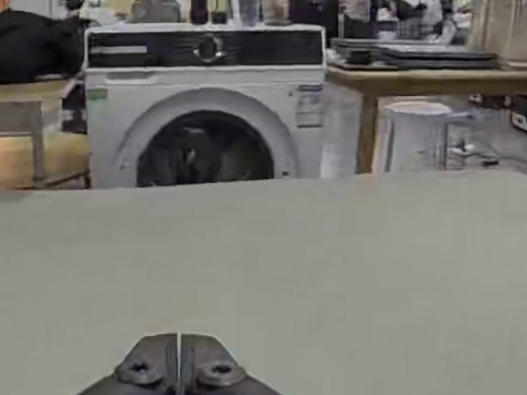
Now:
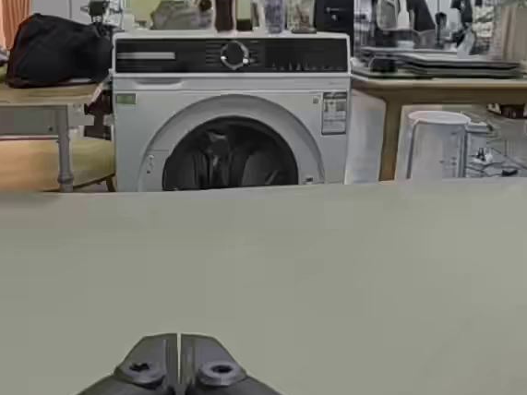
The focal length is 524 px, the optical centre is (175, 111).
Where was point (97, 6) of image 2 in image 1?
[74, 0]
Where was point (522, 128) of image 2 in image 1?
[503, 118]
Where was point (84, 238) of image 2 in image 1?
[56, 236]
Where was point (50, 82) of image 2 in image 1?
[20, 78]
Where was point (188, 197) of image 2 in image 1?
[170, 193]
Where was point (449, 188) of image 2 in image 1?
[430, 181]
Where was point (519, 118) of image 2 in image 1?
[499, 108]
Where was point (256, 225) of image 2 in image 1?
[230, 221]
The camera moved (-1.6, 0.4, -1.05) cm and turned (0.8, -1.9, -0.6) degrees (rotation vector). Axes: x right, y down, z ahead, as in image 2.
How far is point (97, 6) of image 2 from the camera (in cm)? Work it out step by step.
In image 1: (74, 0)
Lens distortion: small
Without the rotation = (74, 0) rotated by (-0.8, 1.9, 0.6) degrees = (93, 7)
Shift in x = 93 - 97 = -4 px, too small to triangulate
Depth ~ 257.1 cm
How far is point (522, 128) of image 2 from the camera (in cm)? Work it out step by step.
In image 1: (503, 118)
Lens distortion: too large to triangulate
Depth ~ 384.6 cm
